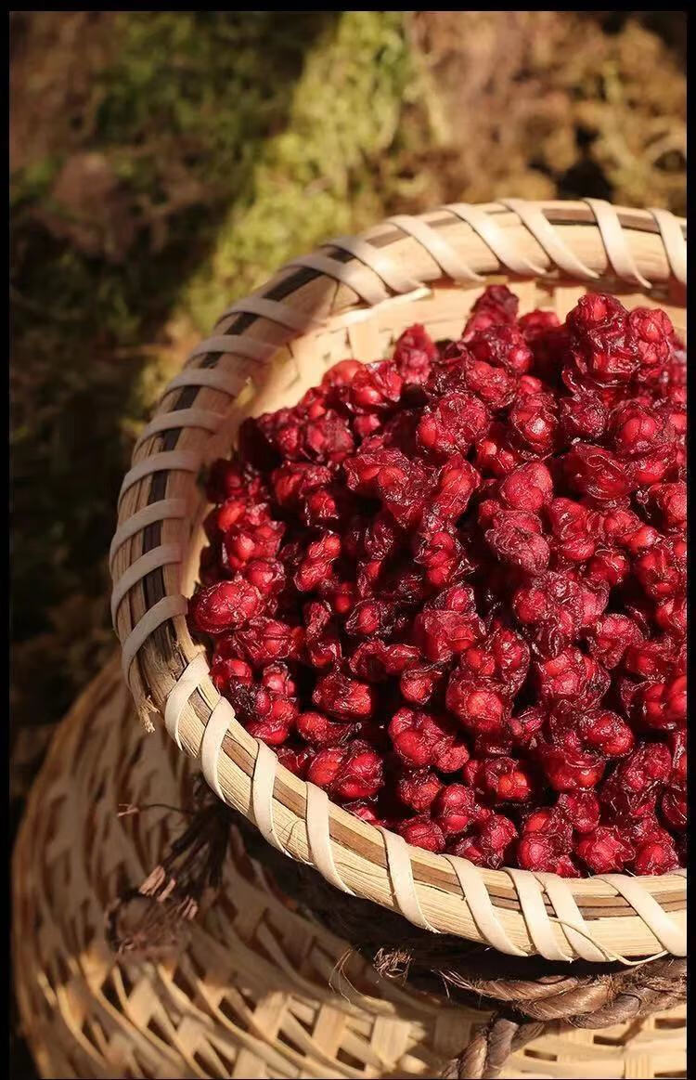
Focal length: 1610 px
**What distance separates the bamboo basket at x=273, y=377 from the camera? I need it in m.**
0.251 meters

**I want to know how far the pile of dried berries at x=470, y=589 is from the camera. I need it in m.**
0.216 meters

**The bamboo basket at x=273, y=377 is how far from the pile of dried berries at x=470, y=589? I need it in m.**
0.055 meters

